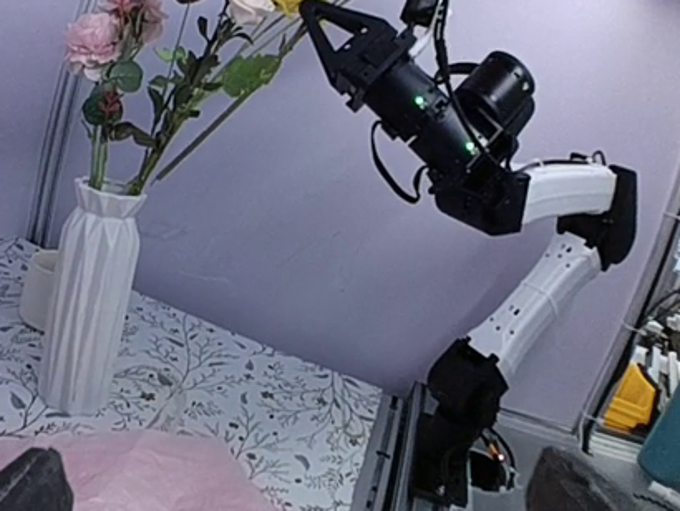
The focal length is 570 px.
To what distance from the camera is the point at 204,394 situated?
2.180 feet

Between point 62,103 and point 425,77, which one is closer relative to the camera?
point 425,77

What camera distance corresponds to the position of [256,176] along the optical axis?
877 mm

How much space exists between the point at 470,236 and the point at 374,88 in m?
0.427

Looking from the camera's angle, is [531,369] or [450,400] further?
[531,369]

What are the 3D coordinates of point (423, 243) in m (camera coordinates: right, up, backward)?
(0.126, 0.018, -0.843)

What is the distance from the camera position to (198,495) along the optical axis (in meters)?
0.481

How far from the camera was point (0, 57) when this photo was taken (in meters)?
0.721

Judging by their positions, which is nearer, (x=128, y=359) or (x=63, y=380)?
(x=63, y=380)

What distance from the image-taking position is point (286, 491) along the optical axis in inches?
21.19

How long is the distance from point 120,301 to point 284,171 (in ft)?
1.350

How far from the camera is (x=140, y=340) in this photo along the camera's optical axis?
730 millimetres

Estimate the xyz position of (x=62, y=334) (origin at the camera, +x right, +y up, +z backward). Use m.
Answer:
(-0.266, -0.081, -0.498)

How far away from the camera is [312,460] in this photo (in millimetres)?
605

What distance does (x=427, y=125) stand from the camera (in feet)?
1.497

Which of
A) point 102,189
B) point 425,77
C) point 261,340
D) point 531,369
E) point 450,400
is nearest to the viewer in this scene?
point 425,77

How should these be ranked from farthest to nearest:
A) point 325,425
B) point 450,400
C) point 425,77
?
point 325,425 → point 450,400 → point 425,77

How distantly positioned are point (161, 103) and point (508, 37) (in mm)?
526

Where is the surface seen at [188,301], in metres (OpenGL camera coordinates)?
(-0.258, -0.080, -0.940)

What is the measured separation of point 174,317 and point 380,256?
1.076ft

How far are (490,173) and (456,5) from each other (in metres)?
0.413

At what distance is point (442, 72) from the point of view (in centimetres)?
47.3

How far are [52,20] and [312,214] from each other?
549mm
